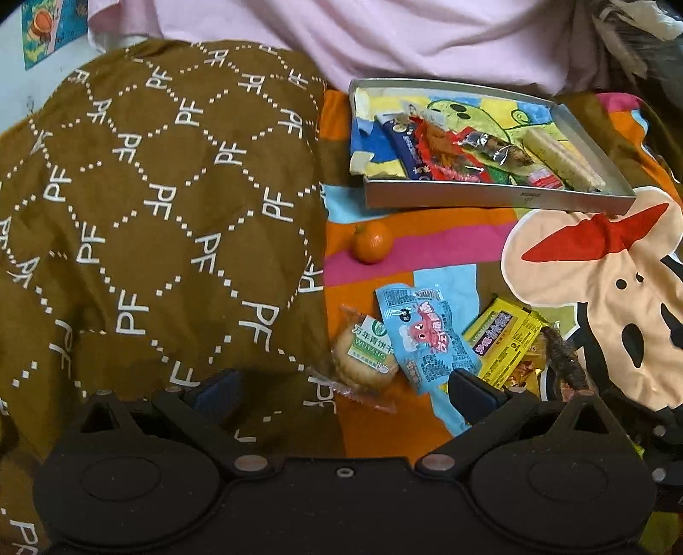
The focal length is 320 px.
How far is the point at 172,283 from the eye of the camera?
21.3 centimetres

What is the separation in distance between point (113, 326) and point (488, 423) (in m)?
0.233

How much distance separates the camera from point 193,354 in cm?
19.3

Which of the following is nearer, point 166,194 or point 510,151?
point 166,194

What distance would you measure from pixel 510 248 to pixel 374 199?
14.0 cm

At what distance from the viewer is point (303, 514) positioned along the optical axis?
4.6cm

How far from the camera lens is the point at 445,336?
0.230m

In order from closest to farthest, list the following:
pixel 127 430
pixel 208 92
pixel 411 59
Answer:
1. pixel 127 430
2. pixel 208 92
3. pixel 411 59

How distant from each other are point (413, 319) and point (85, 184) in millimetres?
299

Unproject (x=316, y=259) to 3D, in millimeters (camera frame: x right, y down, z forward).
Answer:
(-25, -31, 272)

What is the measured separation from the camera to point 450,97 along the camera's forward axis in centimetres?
40.6

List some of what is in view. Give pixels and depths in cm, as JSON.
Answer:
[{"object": "light blue packet", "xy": [427, 337], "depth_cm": 22.3}, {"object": "grey metal tray", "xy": [491, 201], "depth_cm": 28.5}, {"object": "round biscuit pack", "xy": [363, 359], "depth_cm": 21.3}, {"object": "brown patterned cushion", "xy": [150, 192], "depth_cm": 22.4}, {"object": "yellow bar", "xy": [504, 337], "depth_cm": 23.2}, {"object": "orange fruit", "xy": [372, 242], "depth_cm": 25.4}]

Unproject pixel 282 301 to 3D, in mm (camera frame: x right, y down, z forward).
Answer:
(-44, 4, 221)

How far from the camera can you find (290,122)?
0.275 metres

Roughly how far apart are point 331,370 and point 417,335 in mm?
66

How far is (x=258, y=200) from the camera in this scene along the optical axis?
0.241 meters

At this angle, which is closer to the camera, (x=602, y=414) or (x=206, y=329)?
(x=602, y=414)

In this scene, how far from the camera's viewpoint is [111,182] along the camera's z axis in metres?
0.207
